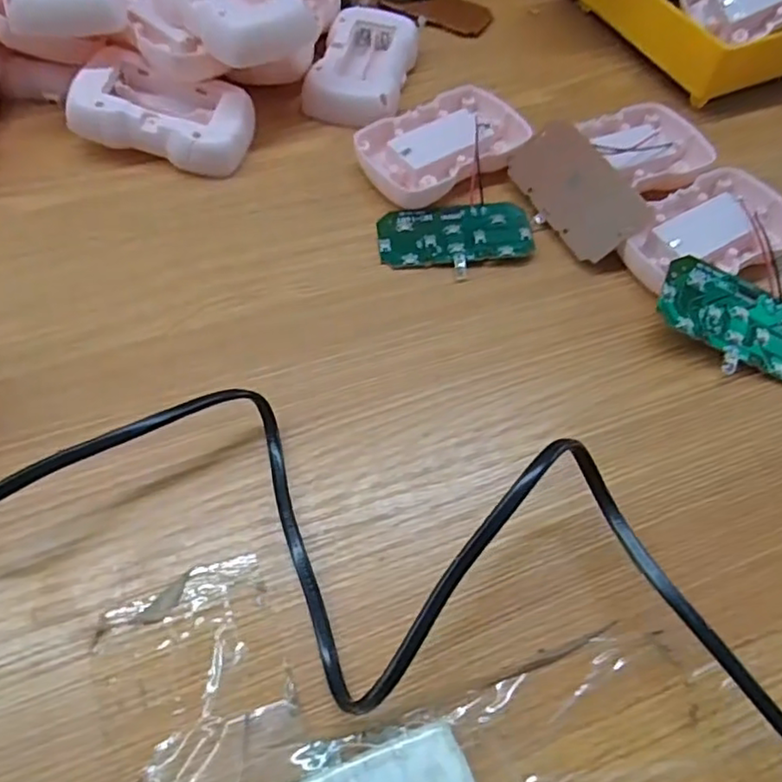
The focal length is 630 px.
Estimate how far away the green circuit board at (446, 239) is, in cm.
30.6
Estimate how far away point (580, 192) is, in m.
0.306
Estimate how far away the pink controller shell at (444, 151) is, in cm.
33.3
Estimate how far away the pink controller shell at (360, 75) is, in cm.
36.4
